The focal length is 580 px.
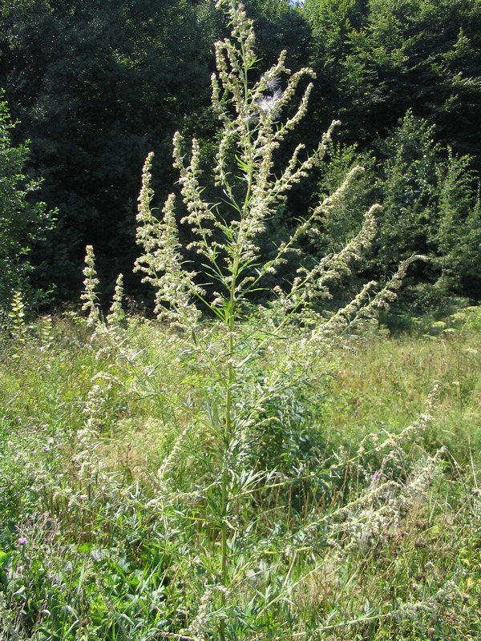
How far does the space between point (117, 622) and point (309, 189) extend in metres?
16.1

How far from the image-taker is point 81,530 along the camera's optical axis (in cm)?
288

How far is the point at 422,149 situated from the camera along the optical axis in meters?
16.6

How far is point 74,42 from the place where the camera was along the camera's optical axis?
46.4ft

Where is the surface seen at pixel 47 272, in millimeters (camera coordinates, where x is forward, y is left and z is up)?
(13258, 4442, 1099)

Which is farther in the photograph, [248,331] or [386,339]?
[386,339]

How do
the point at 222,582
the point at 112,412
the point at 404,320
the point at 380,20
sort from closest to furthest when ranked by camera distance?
the point at 222,582 → the point at 112,412 → the point at 404,320 → the point at 380,20

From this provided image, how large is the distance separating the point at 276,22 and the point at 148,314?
12.9 m

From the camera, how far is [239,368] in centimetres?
233

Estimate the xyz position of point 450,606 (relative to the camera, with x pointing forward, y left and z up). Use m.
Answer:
(2.45, -0.89, -1.22)

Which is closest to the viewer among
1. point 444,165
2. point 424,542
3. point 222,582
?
point 222,582

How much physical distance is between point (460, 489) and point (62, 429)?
2580 mm

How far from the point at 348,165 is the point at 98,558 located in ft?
47.4

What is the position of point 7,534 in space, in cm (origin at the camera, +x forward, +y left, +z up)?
(264, 107, -98)

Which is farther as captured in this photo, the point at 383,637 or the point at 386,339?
the point at 386,339

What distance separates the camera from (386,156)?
18672 millimetres

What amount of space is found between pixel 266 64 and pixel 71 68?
621 cm

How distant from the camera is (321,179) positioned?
1698cm

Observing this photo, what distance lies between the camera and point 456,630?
2426 mm

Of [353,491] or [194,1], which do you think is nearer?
[353,491]

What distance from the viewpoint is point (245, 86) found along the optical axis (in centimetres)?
220

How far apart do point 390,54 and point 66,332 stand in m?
17.3

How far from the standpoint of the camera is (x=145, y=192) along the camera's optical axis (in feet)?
7.46
